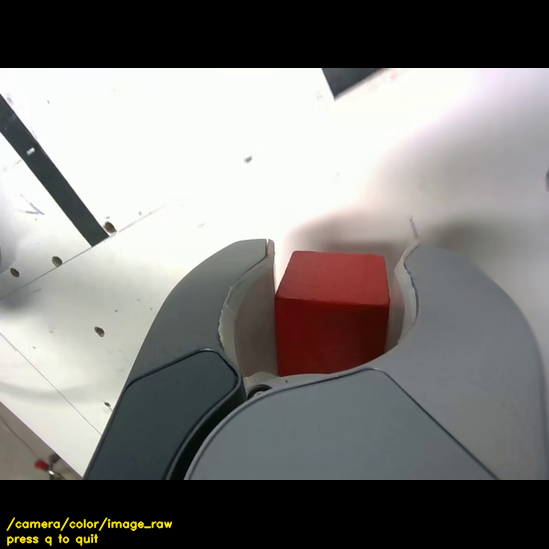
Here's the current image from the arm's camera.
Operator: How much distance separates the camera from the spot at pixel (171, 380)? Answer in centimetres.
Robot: Approx. 7.0 cm
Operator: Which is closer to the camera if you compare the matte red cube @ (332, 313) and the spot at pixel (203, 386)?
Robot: The spot at pixel (203, 386)
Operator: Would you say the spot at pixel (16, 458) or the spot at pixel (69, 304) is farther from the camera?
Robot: The spot at pixel (16, 458)
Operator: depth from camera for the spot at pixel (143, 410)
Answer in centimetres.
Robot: Approx. 6.5 cm
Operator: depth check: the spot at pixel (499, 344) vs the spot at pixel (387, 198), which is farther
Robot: The spot at pixel (387, 198)
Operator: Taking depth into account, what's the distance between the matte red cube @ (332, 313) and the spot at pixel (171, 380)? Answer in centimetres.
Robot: Approx. 6.0 cm
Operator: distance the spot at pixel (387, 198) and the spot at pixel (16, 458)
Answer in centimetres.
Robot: Approx. 328.5 cm
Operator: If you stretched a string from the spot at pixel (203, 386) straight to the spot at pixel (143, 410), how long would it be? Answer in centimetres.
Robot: Approx. 1.2 cm
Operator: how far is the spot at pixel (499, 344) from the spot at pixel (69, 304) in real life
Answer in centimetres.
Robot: Approx. 29.9 cm
